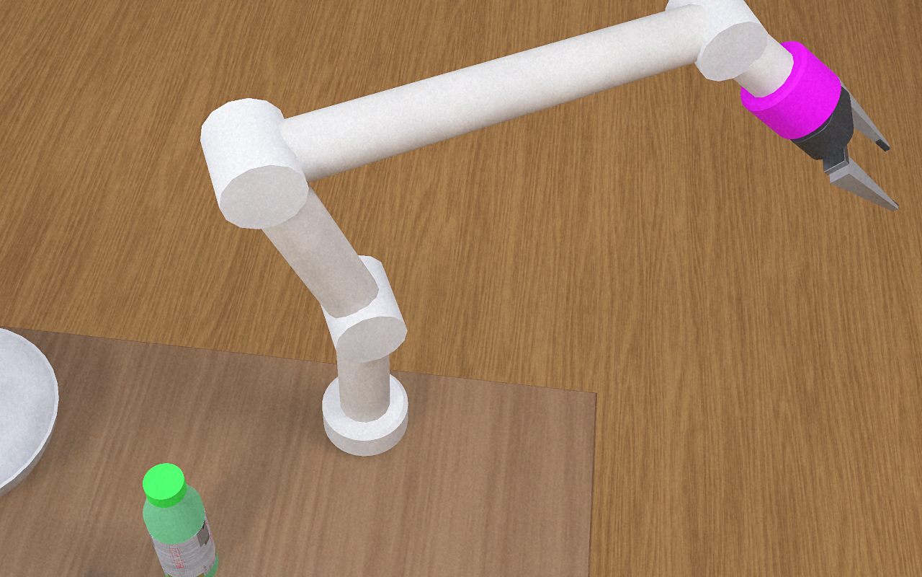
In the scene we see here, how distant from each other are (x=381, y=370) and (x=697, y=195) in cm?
150.3

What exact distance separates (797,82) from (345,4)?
6.202ft

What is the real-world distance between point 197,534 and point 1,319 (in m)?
1.35

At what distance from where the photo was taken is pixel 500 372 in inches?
80.99

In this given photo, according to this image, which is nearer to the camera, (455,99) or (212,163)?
(212,163)

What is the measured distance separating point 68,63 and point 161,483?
6.174 feet

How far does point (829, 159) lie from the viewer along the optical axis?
0.97 metres

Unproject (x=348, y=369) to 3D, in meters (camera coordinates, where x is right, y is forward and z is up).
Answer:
(-0.094, 0.959, -0.067)

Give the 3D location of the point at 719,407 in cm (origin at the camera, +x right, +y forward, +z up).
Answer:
(45.5, 203.1, -20.8)

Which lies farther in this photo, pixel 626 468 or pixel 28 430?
pixel 626 468

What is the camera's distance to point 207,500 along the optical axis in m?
1.00

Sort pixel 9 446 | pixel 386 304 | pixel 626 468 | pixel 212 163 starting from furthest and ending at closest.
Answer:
pixel 626 468 → pixel 9 446 → pixel 386 304 → pixel 212 163

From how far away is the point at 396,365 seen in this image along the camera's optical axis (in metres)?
2.06

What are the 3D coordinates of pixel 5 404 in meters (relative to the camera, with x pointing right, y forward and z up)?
(-0.413, 1.046, -0.105)

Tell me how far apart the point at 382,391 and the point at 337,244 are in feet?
0.66

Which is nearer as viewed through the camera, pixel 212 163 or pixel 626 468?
pixel 212 163

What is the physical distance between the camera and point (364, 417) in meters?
1.01

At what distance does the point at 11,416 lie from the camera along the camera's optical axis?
1041mm

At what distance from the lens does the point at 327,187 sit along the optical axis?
7.593 ft

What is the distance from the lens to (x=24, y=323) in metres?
2.08

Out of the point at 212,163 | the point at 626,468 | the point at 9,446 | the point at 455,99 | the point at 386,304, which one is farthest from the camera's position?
the point at 626,468

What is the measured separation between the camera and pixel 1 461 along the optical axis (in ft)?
3.33

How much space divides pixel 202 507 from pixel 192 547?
0.04 m
